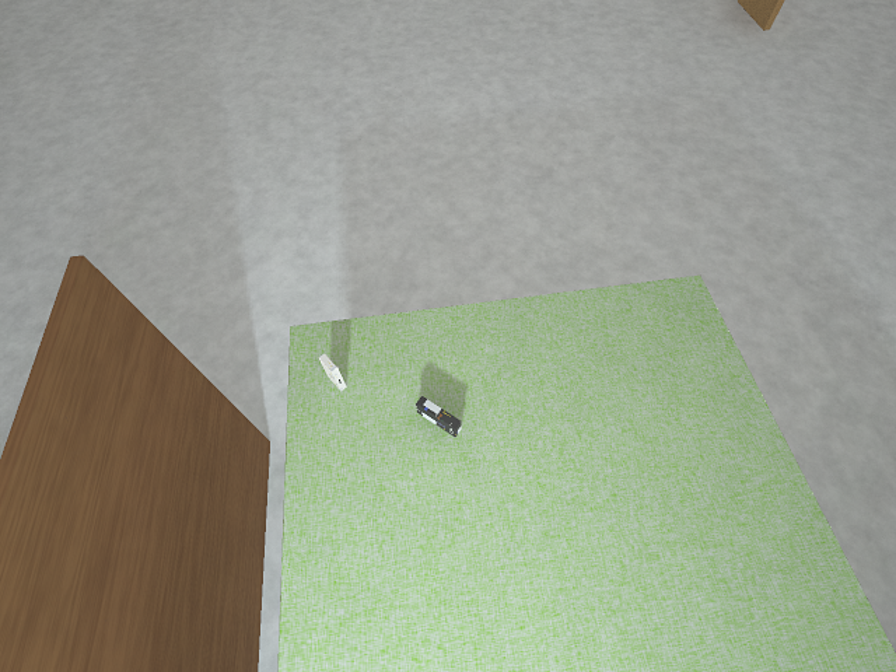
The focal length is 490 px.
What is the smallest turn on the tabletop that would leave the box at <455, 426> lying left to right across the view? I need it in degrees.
Around 35 degrees.
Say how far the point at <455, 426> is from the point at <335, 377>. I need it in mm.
Around 224mm.
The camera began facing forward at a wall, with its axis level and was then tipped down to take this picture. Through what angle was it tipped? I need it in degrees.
Around 59 degrees.
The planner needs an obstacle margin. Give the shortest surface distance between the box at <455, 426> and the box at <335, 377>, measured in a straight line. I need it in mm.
Around 141mm.
